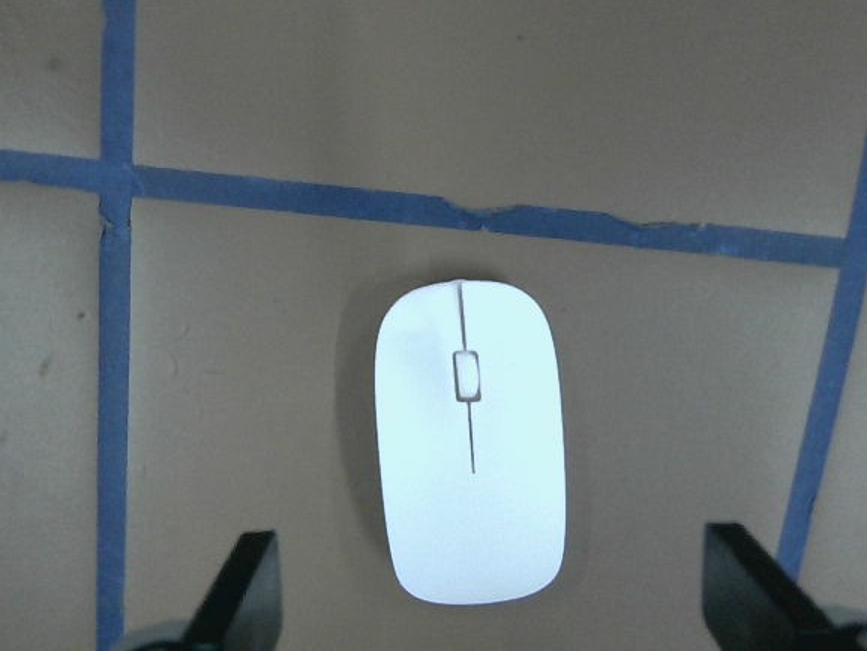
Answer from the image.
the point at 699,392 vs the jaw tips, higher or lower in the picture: Higher.
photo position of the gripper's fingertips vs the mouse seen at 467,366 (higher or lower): Lower.
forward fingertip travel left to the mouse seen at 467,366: 0.053 m.
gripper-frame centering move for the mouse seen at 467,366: 0.002 m to the left, then 0.029 m up.
